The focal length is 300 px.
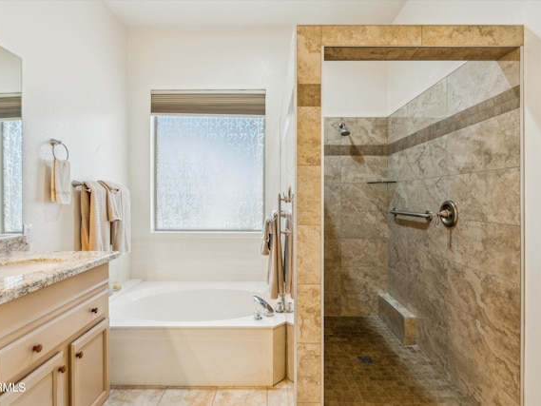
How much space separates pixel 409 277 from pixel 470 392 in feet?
1.90

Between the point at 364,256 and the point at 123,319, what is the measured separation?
5.39 ft

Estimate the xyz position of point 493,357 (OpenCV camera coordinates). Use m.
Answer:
(1.02, 0.71, 1.40)

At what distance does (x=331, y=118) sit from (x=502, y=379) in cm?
142

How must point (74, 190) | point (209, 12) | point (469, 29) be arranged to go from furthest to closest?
point (209, 12), point (74, 190), point (469, 29)

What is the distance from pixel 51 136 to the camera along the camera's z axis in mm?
1841

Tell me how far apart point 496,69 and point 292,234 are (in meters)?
1.20

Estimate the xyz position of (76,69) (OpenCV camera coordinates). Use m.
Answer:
(-1.37, -0.94, 2.07)

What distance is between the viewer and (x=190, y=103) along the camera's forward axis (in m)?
2.85

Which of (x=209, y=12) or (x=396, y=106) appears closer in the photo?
(x=396, y=106)

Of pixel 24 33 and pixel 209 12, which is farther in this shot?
pixel 209 12

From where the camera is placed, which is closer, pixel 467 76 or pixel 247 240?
pixel 467 76

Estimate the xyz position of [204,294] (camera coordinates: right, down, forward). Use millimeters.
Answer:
(-589, 819, 2667)

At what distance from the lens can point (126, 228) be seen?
8.17ft

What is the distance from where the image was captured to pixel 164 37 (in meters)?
2.80

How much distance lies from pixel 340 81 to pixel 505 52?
71 cm

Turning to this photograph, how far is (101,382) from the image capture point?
4.99ft

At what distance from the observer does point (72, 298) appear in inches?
50.0

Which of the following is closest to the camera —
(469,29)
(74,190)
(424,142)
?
(469,29)

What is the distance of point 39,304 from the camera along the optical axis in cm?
108

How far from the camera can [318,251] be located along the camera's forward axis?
1387mm

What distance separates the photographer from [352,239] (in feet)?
5.29

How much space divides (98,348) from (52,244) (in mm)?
782
